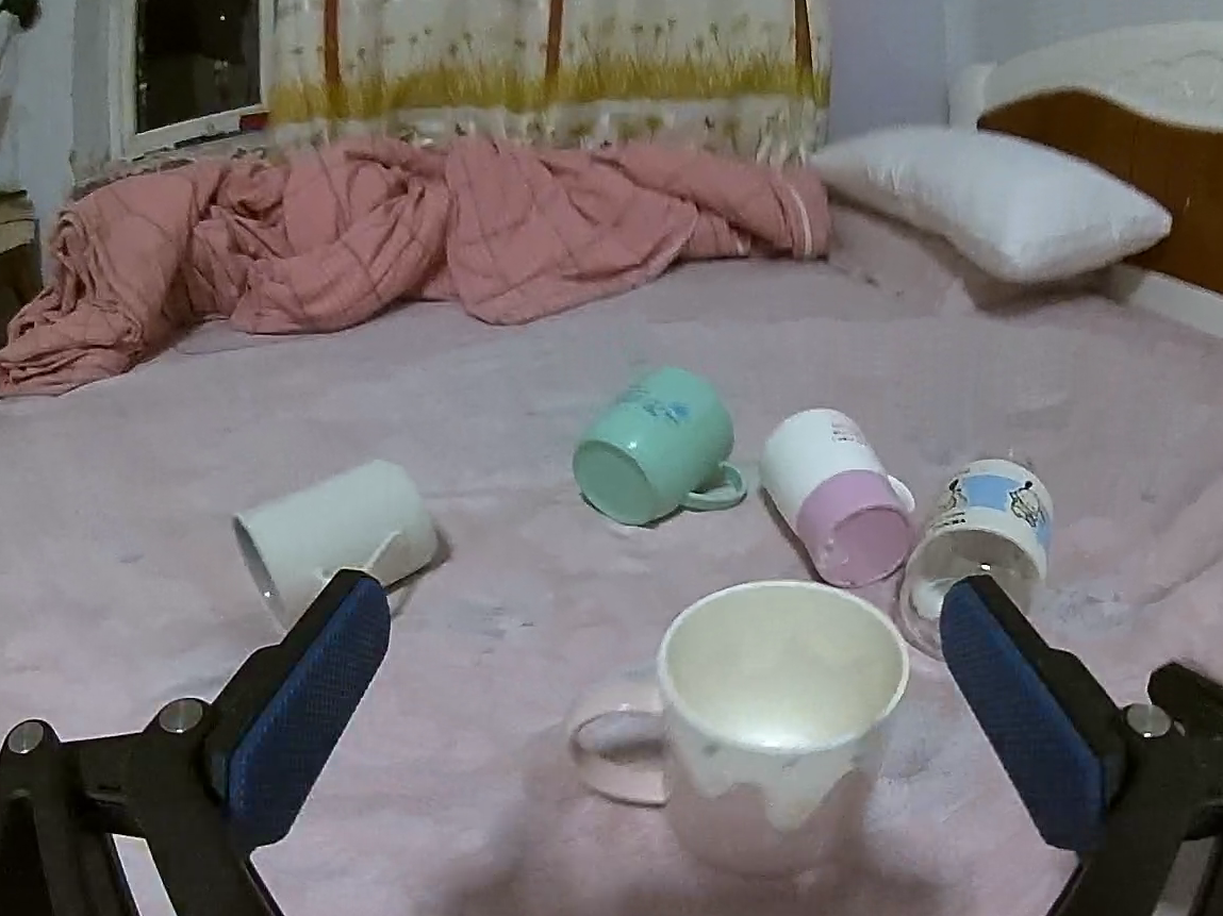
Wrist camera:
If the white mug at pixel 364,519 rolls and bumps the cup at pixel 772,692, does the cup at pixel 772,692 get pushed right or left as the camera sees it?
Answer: right
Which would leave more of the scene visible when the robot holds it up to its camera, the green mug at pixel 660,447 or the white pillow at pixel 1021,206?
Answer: the green mug
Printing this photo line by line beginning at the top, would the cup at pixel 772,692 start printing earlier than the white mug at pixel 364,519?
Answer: no
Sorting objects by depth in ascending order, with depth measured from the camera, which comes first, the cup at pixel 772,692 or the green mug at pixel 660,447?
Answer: the cup
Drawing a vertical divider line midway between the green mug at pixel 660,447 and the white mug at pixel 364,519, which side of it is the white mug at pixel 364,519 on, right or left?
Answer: left
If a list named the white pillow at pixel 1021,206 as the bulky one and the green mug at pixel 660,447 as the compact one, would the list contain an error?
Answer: no
